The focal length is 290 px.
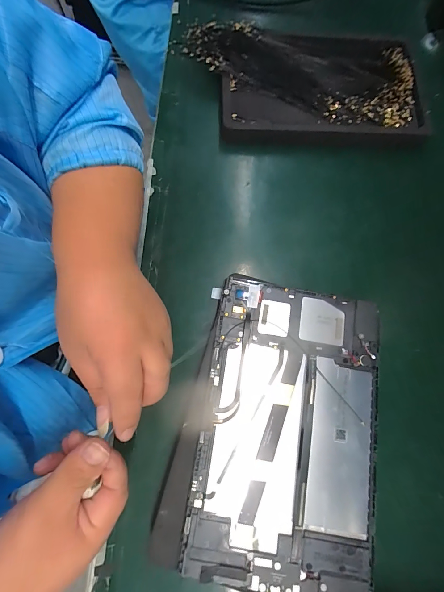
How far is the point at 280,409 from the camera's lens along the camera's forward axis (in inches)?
10.14

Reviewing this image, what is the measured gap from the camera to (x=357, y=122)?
1.149 feet

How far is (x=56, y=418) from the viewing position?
0.252 m

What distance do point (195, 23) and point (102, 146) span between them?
285 millimetres

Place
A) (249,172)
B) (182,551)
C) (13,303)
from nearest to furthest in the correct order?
(13,303) < (182,551) < (249,172)

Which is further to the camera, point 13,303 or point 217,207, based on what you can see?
point 217,207

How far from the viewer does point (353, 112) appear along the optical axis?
35.2 cm

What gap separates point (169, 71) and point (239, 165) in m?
0.152

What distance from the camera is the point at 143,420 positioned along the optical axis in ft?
0.878

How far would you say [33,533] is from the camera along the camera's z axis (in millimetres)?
167

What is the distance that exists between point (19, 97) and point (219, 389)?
246 millimetres

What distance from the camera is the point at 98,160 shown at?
208 mm

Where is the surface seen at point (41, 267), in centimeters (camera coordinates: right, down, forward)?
(-12.8, -2.1, 20.9)

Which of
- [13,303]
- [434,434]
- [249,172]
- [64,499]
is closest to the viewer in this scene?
[64,499]

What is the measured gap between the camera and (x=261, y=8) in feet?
1.328

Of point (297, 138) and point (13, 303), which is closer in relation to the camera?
point (13, 303)

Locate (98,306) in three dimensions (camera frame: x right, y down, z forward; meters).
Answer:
(-0.077, 0.006, 0.182)

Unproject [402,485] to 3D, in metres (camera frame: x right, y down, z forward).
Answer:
(0.164, 0.173, 0.267)

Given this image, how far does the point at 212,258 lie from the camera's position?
31.6 cm

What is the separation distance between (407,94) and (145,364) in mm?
436

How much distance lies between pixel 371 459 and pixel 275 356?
11.6 centimetres

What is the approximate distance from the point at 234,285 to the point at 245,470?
15.9 cm

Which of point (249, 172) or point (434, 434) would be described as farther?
point (249, 172)
